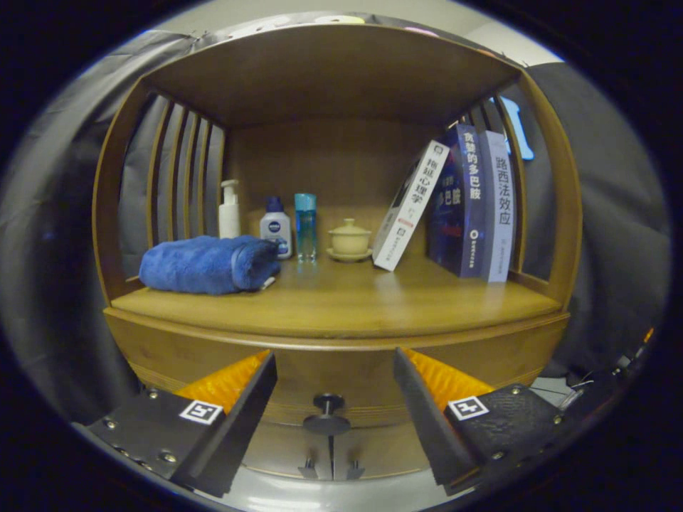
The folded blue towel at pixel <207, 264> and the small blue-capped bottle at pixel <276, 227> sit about 0.222 m from each other.
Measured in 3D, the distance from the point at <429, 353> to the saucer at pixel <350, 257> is 0.270 m.
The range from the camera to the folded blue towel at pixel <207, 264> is 0.220 m.
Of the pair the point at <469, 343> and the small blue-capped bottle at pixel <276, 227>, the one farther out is the small blue-capped bottle at pixel <276, 227>.
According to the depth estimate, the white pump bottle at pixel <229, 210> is 0.413 m from the camera.
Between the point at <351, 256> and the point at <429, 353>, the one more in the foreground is the point at <429, 353>.
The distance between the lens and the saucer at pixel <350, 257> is 0.407 m.
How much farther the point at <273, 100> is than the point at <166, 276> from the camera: 0.125 m.
